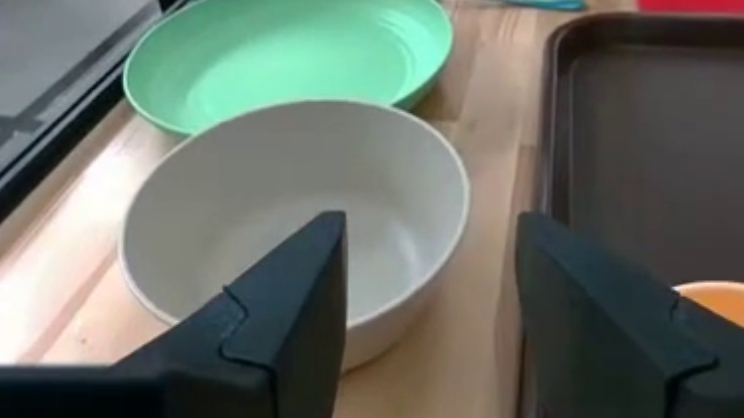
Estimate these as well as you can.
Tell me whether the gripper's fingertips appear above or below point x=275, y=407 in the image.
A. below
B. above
B. above
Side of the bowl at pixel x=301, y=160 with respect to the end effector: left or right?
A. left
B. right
A. left
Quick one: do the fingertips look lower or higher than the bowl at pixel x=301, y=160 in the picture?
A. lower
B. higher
A. lower
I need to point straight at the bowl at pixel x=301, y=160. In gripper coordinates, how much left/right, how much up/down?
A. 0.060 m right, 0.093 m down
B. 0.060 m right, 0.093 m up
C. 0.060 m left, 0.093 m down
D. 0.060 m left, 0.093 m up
C. 0.060 m left, 0.093 m down
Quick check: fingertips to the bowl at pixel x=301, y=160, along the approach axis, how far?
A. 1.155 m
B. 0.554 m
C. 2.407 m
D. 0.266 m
D. 0.266 m
